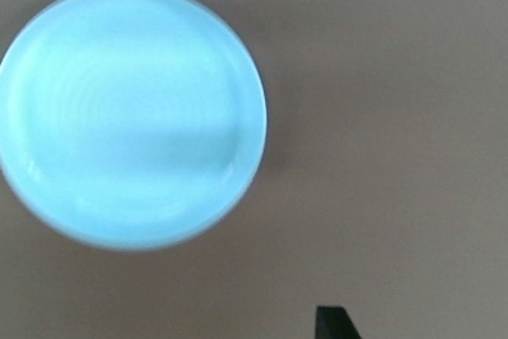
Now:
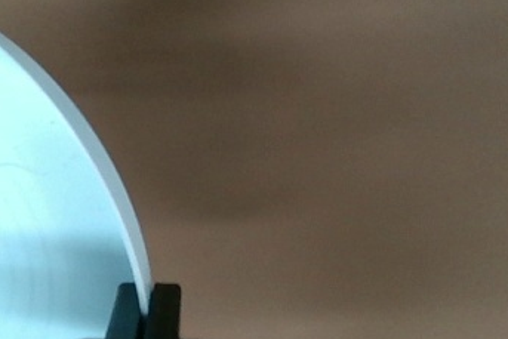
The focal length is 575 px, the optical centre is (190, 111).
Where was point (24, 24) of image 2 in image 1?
out of view
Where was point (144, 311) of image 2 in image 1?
on the gripper
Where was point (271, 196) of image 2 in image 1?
[52, 267]
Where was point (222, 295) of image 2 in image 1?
out of view
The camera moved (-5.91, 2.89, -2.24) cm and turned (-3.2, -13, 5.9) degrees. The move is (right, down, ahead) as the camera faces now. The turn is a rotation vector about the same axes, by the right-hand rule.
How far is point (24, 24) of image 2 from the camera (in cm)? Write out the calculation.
Same point in image 1: out of view, so can't triangulate
Depth by eye ≈ 45.4 cm
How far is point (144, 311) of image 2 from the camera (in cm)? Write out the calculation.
Same point in image 1: it moves with the camera, so can't triangulate
Depth by eye ≈ 14.2 cm
